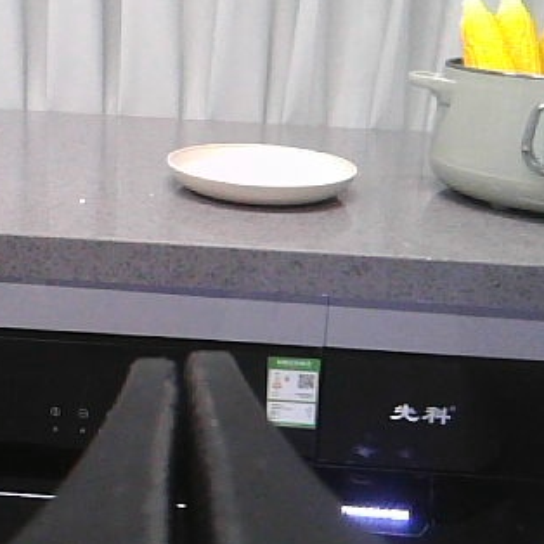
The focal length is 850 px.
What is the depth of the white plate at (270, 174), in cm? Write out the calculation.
True span ≈ 18.8 cm
Endpoints: (170, 168), (353, 179)
Span in pixels = √((353 − 170)² + (179 − 168)²) = 183 px
Depth = focal length × true span / span in pixels = 850 × 18.8 / 183 = 87.3 cm
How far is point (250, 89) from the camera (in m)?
1.353
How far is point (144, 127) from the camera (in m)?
1.274
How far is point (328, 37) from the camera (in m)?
1.334
